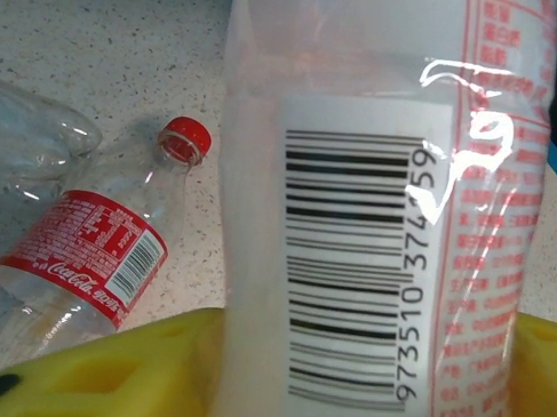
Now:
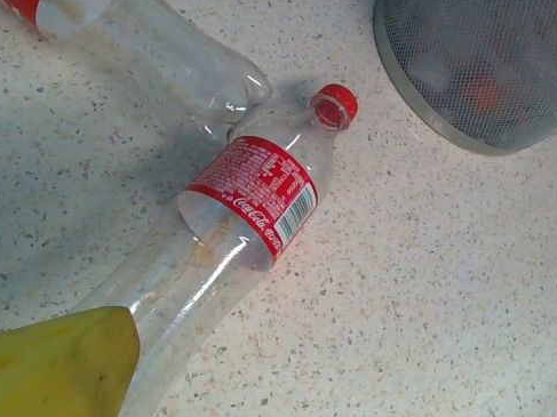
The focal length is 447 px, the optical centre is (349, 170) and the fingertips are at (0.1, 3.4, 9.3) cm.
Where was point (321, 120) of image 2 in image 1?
[174, 156]
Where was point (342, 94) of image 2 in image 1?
[189, 127]
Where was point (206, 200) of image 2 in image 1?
[17, 272]
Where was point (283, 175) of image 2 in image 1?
[111, 228]
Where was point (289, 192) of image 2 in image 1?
[122, 245]
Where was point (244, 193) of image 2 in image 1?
[62, 257]
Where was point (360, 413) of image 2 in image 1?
out of view
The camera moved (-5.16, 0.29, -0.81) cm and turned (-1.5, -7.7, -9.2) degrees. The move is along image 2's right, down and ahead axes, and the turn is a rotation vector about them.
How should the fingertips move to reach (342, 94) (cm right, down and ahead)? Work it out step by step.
In image 1: (189, 127)
Lens distortion: small
Without the rotation = (189, 127) rotated by (1.5, 7.7, 9.2) degrees = (263, 97)
Parallax in x = 263 − 342 = -79 px
Pixels from centre = 263 − 349 = -86 px
Depth = (focal length × move right − pixels from centre × move ahead) ÷ parallax = (447 × (-5.16) − (-86) × (-0.81)) ÷ (-79) = (-2306.52 − 69.66) ÷ (-79) = -2376.18 ÷ (-79) = 30.1 cm
Right of the camera = (x − centre x) × depth ÷ focal length = (342 − 349) × 30.1 ÷ 447 = -0.5 cm
Down from the camera = (y − centre y) × depth ÷ focal length = (94 − 170) × 30.1 ÷ 447 = -5.1 cm
From the fingertips = (right, down, depth) − fingertips = (-0.5, -5.1, 30.1) − (0.1, 3.4, 9.3) = (-0.6, -8.5, 20.8) cm
Between the fingers? no
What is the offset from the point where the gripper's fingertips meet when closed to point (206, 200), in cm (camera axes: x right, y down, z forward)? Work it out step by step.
In image 1: (17, 272)
Lens distortion: small
Without the rotation = (17, 272) rotated by (1.5, 7.7, 9.2) degrees = (93, 207)
Parallax in x = 93 − 206 = -113 px
Pixels from centre = 93 − 349 = -256 px
Depth = (focal length × move right − pixels from centre × move ahead) ÷ parallax = (447 × (-5.16) − (-256) × (-0.81)) ÷ (-113) = (-2306.52 − 207.36) ÷ (-113) = -2513.88 ÷ (-113) = 22.2 cm
Right of the camera = (x − centre x) × depth ÷ focal length = (206 − 349) × 22.2 ÷ 447 = -7.1 cm
Down from the camera = (y − centre y) × depth ÷ focal length = (200 − 170) × 22.2 ÷ 447 = 1.5 cm
From the fingertips = (right, down, depth) − fingertips = (-7.1, 1.5, 22.2) − (0.1, 3.4, 9.3) = (-7.2, -1.9, 12.9) cm
Between the fingers? no
